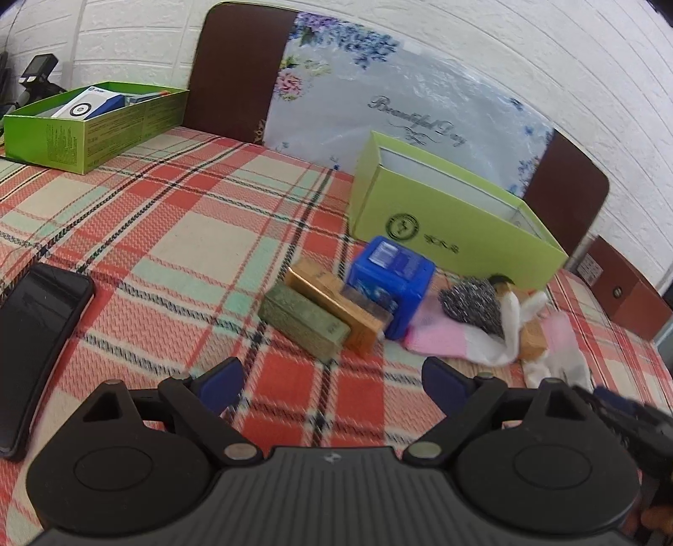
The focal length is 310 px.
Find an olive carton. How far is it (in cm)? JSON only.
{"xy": [301, 321], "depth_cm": 20.2}
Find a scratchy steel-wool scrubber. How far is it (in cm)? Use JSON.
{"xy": [473, 305], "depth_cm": 25.3}
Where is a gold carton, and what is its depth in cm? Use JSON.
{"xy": [337, 307], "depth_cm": 21.5}
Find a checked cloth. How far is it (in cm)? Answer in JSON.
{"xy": [168, 227], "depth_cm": 25.6}
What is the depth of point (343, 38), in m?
0.375
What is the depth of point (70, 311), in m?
0.151
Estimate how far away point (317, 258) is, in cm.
29.4
